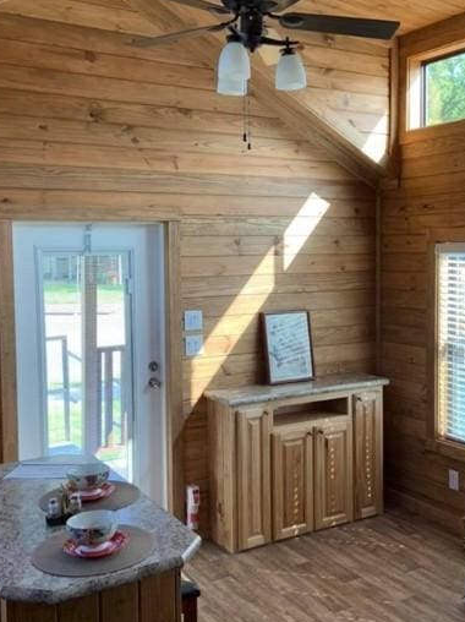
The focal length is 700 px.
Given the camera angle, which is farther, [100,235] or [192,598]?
[100,235]

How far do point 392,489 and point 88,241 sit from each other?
2.74m

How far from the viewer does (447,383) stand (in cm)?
455

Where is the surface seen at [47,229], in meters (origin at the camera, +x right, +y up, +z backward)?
(-1.04, 0.46, -3.95)

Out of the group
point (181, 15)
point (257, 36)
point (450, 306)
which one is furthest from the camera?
point (450, 306)

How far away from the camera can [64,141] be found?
12.7 feet

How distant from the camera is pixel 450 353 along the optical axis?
4.52 m

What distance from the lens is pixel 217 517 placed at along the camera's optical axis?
4348mm

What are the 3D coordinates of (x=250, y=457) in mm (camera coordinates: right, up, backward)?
(108, -876, -4200)

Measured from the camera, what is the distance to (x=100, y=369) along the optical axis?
13.7ft

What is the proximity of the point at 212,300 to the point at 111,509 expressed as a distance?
2.11m

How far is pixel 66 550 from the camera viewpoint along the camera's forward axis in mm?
2081

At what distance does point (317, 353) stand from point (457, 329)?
948mm

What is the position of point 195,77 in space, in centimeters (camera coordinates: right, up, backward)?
(-22, 141, -423)

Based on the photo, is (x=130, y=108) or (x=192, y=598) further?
(x=130, y=108)

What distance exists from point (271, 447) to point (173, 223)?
1.48 meters

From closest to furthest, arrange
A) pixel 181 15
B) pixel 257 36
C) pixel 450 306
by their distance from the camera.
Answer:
pixel 257 36, pixel 181 15, pixel 450 306

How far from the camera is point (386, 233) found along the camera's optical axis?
495 cm

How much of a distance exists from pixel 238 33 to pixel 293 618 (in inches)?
107

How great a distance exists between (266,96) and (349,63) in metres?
0.61

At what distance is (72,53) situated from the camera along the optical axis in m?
3.86

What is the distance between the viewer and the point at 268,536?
431cm

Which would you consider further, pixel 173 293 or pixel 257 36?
pixel 173 293
